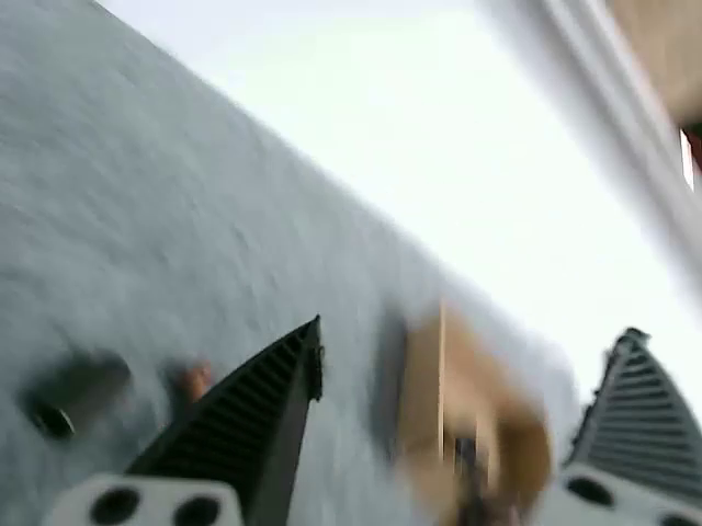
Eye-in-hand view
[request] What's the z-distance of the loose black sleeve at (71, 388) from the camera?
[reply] Approx. 0.175 m
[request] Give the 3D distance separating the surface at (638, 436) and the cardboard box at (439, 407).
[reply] Approx. 0.231 m
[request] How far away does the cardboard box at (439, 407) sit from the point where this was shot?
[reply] Approx. 0.310 m
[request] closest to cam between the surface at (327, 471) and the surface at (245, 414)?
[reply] The surface at (245, 414)
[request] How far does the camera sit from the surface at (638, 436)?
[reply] Approx. 0.086 m
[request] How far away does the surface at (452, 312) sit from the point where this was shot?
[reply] Approx. 0.406 m
